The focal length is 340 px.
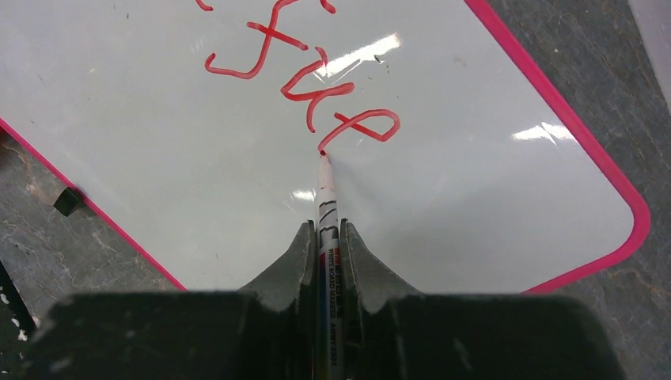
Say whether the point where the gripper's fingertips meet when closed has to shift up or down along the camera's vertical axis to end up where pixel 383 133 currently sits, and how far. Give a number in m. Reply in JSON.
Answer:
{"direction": "up", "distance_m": 0.046}

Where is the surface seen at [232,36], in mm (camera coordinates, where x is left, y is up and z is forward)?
(51, 79, 172)

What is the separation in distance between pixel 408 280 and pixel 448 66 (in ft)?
0.40

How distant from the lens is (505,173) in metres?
0.16

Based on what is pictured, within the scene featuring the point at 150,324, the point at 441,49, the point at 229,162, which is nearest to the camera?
the point at 150,324

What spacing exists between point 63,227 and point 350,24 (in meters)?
0.28

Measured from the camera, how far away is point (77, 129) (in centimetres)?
23.3

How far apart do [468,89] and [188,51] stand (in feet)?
0.47

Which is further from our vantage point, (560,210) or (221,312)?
(560,210)

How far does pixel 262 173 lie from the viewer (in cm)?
20.3

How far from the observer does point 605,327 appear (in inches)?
15.61

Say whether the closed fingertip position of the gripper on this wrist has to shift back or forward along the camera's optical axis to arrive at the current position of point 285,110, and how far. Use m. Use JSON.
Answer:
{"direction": "forward", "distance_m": 0.032}

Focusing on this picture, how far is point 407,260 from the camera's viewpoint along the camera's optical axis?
200 mm

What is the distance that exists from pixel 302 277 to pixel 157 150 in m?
0.18

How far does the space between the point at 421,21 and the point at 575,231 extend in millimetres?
123

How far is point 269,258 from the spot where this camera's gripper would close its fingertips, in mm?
98

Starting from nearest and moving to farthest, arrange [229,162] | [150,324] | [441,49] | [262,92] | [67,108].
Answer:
[150,324], [441,49], [262,92], [229,162], [67,108]

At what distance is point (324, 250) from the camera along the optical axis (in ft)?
0.43

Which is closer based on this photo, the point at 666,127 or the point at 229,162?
the point at 229,162

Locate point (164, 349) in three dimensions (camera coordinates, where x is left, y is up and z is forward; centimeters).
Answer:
(1.6, -1.5, 3.2)

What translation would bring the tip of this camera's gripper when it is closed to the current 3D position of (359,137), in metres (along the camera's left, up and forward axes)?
(-0.015, 0.044, 0.026)

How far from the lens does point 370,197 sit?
0.620 feet

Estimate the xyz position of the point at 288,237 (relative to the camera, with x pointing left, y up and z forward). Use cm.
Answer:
(2.9, -2.9, 21.9)

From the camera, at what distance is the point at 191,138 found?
20.8cm

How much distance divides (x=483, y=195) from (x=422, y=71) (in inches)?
2.67

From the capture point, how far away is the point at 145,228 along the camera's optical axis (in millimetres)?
257

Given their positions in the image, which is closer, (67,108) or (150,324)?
(150,324)
